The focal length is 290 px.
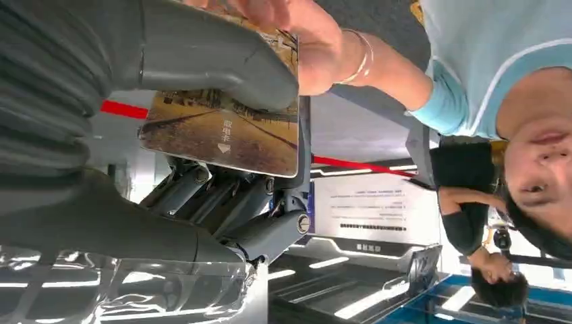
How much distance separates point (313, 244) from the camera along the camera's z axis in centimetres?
753.5

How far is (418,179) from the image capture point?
2883 millimetres

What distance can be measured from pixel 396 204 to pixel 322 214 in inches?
75.61

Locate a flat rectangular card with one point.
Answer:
(225, 131)

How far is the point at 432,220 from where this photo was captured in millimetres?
5889

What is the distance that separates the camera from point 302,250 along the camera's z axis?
7726mm

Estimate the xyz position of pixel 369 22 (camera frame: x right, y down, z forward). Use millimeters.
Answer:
(512, -872, 1791)

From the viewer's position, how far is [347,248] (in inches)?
273.29

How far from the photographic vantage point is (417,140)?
114.60 inches

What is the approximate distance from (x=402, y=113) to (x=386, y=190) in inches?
135.28

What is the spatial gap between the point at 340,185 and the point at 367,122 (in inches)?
142.43

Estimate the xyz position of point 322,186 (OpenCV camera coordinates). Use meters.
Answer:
(0.935, 0.591, 7.640)

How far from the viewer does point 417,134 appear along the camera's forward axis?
291.6 cm

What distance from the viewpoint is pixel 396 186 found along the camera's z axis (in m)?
6.432
